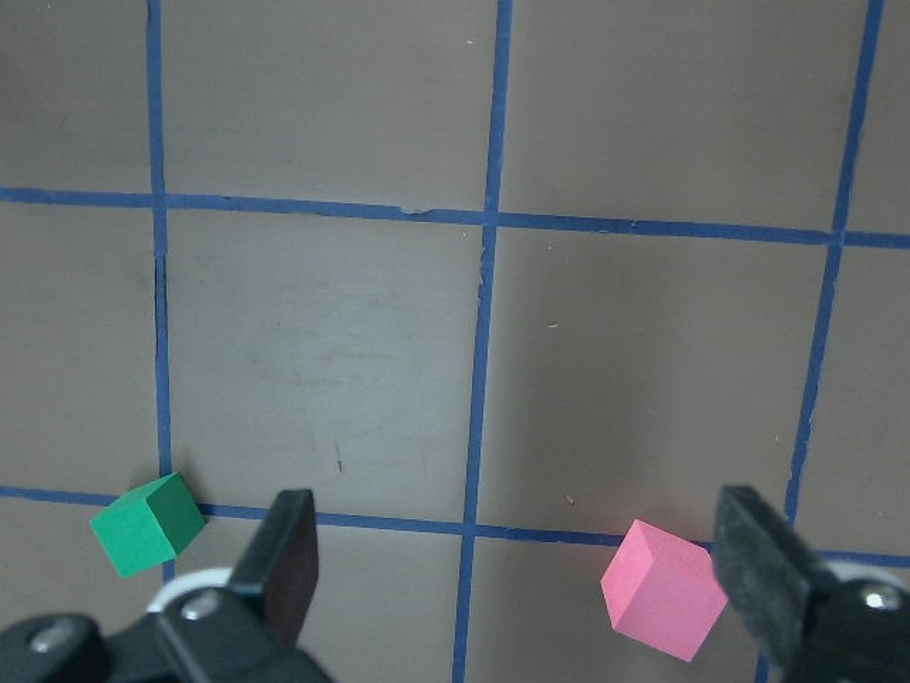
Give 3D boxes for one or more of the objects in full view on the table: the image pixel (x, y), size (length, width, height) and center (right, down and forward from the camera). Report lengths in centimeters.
1. green cube: [151, 524]; [5.4, 5.4, 5.0]; [-22.5, 13.2, 50.0] cm

